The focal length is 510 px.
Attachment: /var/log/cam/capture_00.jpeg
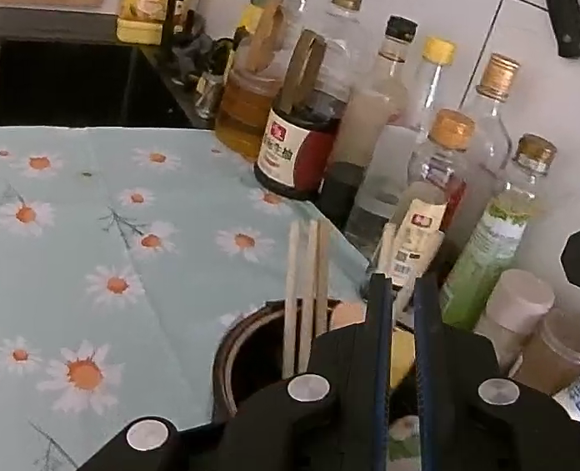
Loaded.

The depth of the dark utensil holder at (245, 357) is 20.8 centimeters.
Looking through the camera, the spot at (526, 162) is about 39.6 centimeters away.
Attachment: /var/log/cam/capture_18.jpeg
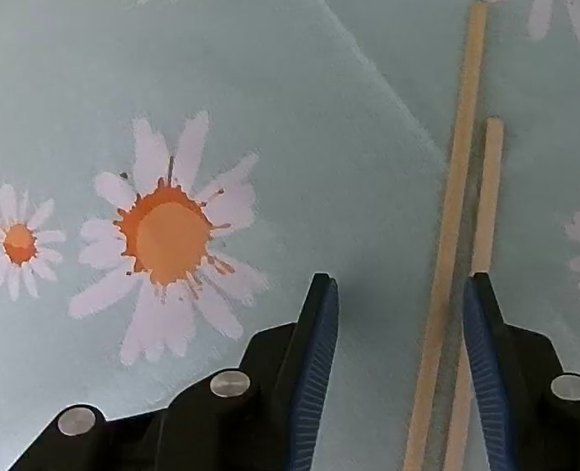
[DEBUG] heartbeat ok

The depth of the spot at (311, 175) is 14.1 centimeters.
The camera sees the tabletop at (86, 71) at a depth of 15.5 centimeters.
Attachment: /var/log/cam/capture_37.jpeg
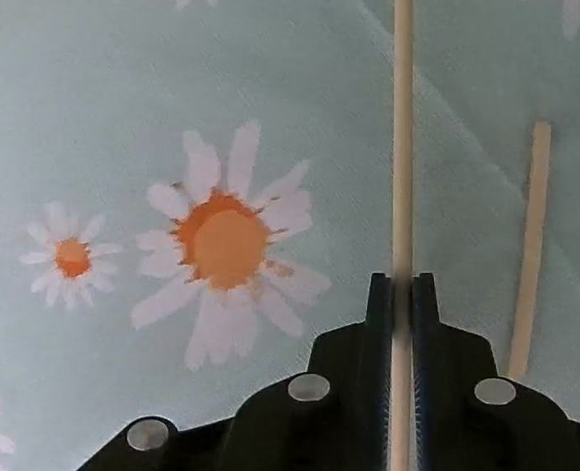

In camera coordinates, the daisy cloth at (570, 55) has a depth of 13.9 centimeters.
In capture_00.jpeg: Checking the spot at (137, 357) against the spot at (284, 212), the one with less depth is the spot at (137, 357).
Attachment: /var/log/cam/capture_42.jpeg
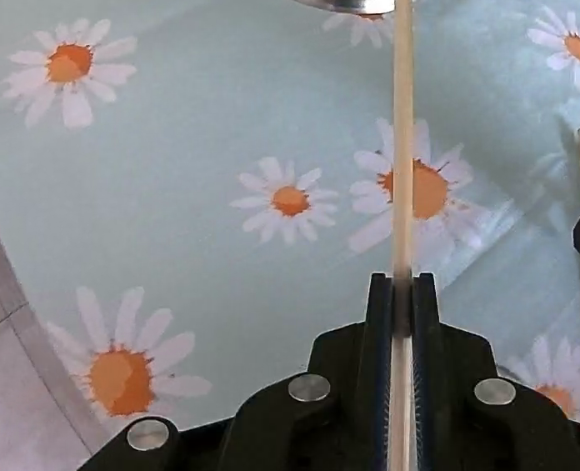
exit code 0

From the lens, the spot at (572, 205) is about 21.2 centimeters away.
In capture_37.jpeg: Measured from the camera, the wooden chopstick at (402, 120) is 13.8 centimeters away.
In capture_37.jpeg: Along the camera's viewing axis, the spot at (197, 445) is 8.1 centimeters out.
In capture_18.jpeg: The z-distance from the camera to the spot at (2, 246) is 15.1 centimeters.
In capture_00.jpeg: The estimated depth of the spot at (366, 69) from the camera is 55.2 centimeters.
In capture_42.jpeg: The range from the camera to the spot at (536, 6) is 26.4 centimeters.
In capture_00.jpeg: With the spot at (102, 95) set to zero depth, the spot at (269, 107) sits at -35.6 centimeters.
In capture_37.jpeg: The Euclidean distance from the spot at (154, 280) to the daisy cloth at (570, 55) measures 14.9 centimeters.
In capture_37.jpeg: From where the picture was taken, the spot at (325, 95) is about 15.0 centimeters away.
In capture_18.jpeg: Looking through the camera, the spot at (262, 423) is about 8.1 centimeters away.
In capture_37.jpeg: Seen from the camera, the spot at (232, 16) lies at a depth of 15.6 centimeters.
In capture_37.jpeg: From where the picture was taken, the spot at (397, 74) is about 14.0 centimeters away.
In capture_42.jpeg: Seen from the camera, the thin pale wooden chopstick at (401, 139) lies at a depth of 12.8 centimeters.
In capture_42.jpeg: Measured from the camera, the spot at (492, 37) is 24.6 centimeters away.
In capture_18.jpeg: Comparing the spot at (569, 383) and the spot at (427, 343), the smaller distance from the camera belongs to the spot at (569, 383).
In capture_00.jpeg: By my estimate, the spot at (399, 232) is 45.3 centimeters from the camera.
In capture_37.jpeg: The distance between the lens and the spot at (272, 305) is 14.7 centimeters.
